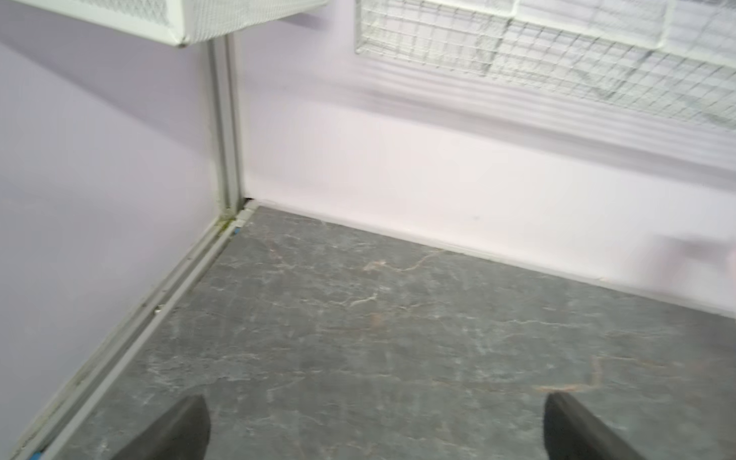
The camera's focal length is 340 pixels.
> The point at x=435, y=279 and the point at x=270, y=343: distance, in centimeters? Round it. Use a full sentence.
Between the point at x=435, y=279 and the point at x=270, y=343, the distance is 23 cm.
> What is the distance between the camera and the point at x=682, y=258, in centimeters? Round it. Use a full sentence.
Looking through the camera, the point at x=682, y=258 is about 51 cm away.
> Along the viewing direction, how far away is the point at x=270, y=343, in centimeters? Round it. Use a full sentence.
The camera sees the point at x=270, y=343 at a depth of 36 cm.
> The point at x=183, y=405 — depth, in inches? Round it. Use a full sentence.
The point at x=183, y=405 lies at roughly 3 in from the camera.
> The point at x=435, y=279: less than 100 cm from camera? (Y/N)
Y
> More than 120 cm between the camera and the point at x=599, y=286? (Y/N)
N
